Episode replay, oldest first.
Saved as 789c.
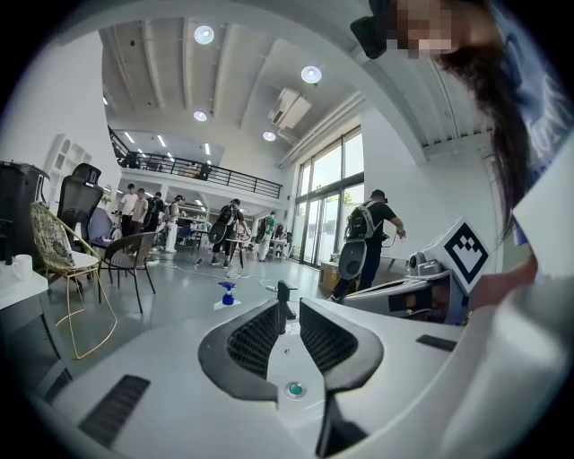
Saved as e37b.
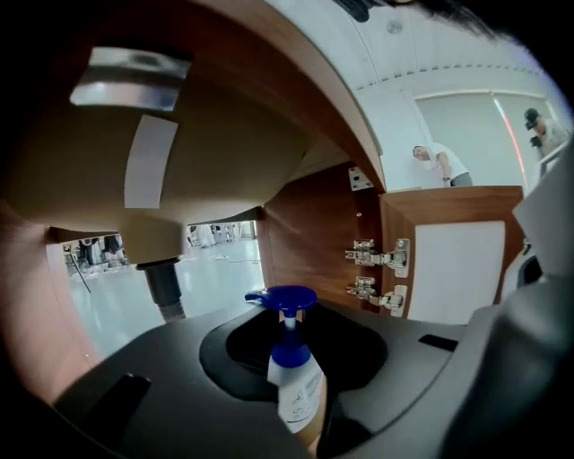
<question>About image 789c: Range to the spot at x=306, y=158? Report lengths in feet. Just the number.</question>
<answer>17</answer>
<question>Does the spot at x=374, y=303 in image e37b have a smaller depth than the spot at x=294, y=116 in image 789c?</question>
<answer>yep</answer>
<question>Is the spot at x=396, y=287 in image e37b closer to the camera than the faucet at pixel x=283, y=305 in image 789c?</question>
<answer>yep</answer>
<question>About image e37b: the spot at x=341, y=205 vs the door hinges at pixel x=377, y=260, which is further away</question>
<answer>spot at x=341, y=205</answer>
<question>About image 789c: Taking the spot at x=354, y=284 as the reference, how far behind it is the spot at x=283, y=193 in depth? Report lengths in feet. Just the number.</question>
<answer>14</answer>
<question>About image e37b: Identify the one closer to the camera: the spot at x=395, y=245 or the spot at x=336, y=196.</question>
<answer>spot at x=395, y=245</answer>
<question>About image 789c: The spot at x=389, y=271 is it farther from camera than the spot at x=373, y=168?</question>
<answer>nope</answer>
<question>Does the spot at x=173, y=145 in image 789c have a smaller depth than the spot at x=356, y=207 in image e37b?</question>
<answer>nope</answer>
